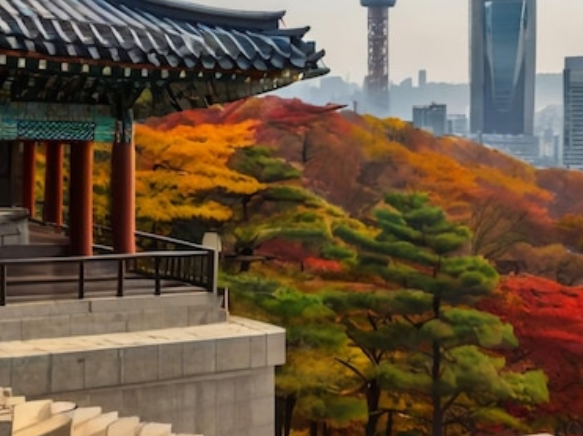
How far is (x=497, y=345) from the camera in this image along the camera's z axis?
939 inches

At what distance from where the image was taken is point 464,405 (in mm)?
25240

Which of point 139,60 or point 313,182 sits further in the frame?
point 313,182

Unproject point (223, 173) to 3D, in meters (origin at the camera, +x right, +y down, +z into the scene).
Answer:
(-2.16, -1.43, 27.79)

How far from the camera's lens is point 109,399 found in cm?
1100

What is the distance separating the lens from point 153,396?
449 inches

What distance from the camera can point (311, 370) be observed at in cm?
2334

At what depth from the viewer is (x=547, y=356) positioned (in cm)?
2502

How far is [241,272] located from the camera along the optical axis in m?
28.3

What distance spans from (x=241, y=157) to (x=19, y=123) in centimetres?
1733

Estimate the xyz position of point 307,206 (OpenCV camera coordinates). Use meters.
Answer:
(0.52, -0.41, 29.62)

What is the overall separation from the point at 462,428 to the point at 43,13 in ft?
61.1

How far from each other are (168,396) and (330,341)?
12141 mm

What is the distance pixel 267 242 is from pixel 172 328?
54.0ft

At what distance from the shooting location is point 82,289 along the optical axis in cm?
1203

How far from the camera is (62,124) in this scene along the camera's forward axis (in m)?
13.2

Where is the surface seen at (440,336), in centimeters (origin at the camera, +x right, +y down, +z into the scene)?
(388, 308, 2345)

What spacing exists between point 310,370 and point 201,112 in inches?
656

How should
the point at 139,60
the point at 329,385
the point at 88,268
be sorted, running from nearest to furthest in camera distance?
1. the point at 139,60
2. the point at 88,268
3. the point at 329,385

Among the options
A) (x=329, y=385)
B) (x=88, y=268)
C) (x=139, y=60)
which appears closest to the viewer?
(x=139, y=60)

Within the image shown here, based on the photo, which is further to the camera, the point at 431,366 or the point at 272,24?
the point at 431,366

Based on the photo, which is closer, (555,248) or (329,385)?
(329,385)

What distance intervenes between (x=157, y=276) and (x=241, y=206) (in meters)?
16.7
